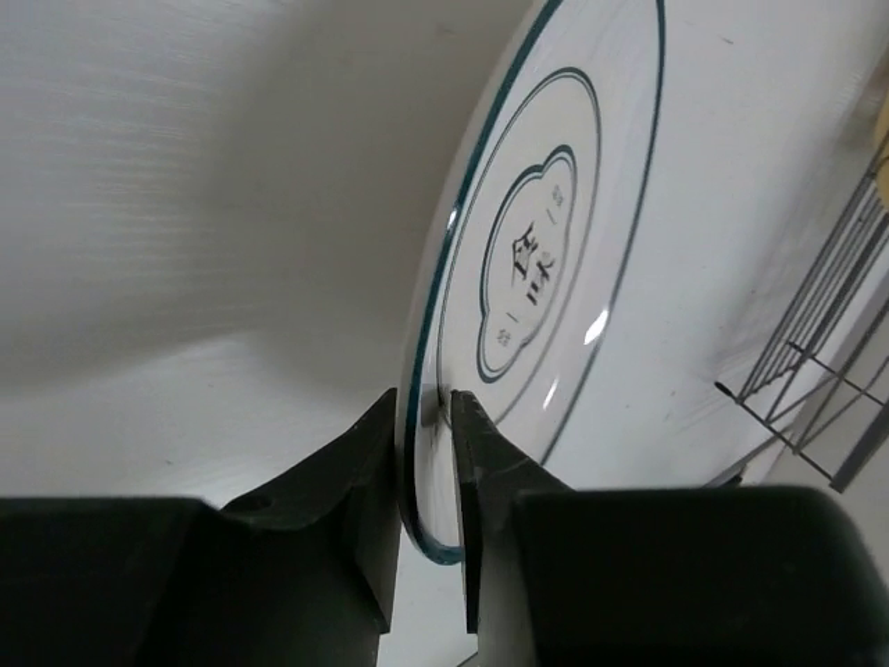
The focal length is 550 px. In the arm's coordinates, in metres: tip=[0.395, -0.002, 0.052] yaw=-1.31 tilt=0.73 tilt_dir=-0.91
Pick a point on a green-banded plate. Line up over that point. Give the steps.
Green-banded plate: at (556, 250)
Going straight down, the gripper lands at: (427, 400)
Error right in the image ≈ 0.074 m
Error up in the image ≈ 0.013 m
Image right, in the arm's axes = (cos(yaw), sin(yaw)) = (cos(-1.31), sin(-1.31)) = (0.258, -0.966)
Image up, in the arm's axes = (-sin(yaw), cos(yaw)) = (0.966, 0.258)
Move = error right · image right + error up · image up = 0.074 · (0.258, -0.966) + 0.013 · (0.966, 0.258) = (0.032, -0.068) m
New position = tip + move = (0.395, -0.002) + (0.032, -0.068) = (0.427, -0.070) m
Length of the move = √(0.032² + (-0.068)²) = 0.075 m
Lined up before the move (within 0.02 m)? 0.075 ≥ 0.02, so no
